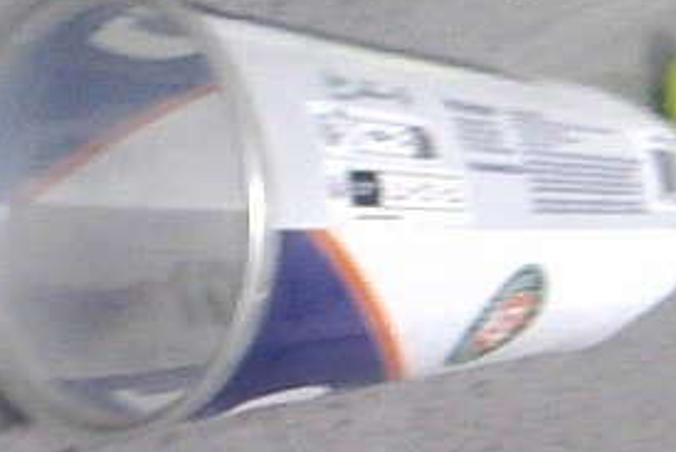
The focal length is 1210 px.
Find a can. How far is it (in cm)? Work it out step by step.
Position in the image: (139, 206)
Opposite edges: (274, 401), (352, 42)
Span in the image = √((352 − 274)² + (401 − 42)²) = 367 px
Physical span ≈ 6.4 cm
Distance from the camera = focal length × physical span ÷ span in the image = 1210 × 6.4 ÷ 367 = 21.1 cm
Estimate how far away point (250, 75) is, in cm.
18.5
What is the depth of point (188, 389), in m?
0.199
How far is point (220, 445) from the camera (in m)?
0.266
